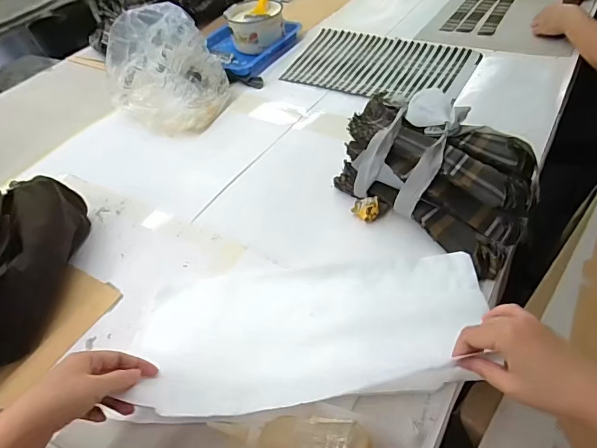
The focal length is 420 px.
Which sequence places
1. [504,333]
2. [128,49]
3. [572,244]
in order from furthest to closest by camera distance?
[128,49], [572,244], [504,333]

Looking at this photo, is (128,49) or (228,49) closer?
(128,49)

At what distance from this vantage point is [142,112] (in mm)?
873

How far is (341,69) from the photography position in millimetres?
972

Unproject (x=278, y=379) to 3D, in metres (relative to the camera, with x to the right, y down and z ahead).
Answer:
(-0.021, 0.172, 0.476)

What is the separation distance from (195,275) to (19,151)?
666 mm

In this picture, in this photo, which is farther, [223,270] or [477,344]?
[223,270]

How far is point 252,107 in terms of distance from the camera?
91.2 centimetres

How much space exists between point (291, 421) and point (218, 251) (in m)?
0.29

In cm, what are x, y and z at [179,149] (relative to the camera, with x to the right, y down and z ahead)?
(-23.5, -14.8, 85.8)

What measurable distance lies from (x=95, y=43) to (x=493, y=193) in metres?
1.16

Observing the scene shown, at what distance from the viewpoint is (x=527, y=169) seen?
59.9cm

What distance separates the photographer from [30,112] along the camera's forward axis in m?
1.08

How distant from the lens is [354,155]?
63.3 centimetres

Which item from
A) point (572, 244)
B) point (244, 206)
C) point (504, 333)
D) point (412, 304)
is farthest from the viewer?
point (244, 206)

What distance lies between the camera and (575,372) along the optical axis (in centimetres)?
32.9

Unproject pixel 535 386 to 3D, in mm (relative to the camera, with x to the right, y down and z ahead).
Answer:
(194, 133, 338)

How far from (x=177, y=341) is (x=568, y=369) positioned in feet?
1.41

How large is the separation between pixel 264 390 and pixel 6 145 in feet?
2.93

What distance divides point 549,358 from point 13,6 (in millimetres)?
2421

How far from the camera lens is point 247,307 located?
57.0cm

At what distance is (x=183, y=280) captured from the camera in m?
0.62

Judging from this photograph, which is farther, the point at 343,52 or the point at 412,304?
the point at 343,52
